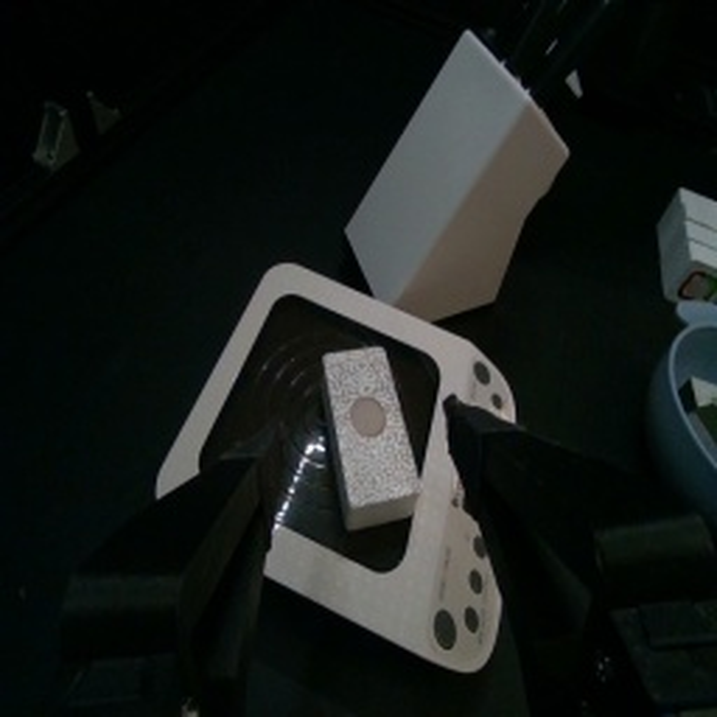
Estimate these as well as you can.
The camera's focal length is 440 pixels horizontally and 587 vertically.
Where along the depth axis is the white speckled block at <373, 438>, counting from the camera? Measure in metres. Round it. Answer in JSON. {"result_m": 0.22}
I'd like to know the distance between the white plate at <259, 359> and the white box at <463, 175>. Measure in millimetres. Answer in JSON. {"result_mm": 166}
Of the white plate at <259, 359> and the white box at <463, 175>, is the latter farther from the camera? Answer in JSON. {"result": true}
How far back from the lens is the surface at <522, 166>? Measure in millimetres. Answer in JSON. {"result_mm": 302}
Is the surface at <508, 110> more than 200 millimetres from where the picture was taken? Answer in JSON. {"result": true}
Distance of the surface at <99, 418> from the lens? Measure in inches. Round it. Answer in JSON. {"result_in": 12}
